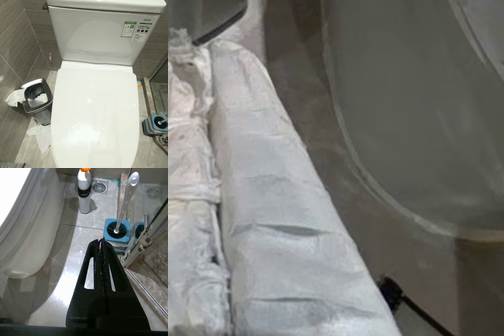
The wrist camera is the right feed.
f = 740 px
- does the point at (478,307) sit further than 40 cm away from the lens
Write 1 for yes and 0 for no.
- 1
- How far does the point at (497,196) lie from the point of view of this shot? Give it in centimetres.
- 63.1 cm
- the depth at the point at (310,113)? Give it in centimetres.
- 80.0 cm
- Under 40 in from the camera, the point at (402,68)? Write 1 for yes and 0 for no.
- 1
